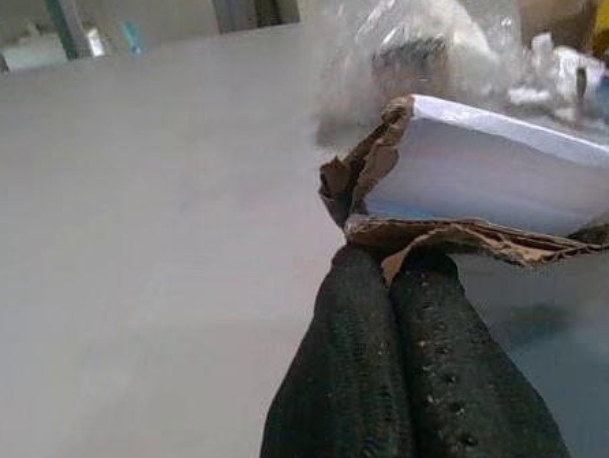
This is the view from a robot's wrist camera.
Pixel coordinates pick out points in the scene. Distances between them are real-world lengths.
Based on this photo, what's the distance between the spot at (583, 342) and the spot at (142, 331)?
Somewhere around 12 centimeters.
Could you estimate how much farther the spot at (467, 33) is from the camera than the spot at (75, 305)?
My estimate is 7 centimeters.
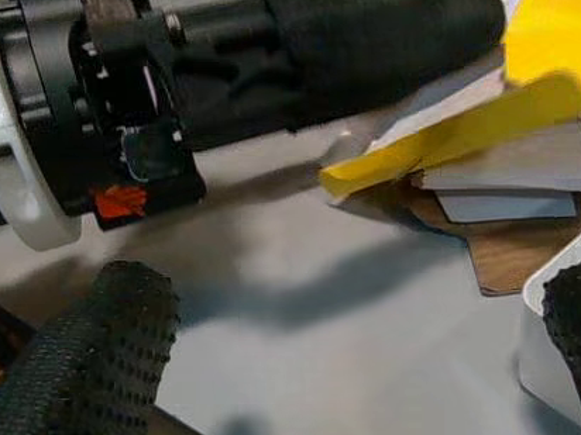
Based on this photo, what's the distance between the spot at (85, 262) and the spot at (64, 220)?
Somewhere around 8 centimeters.
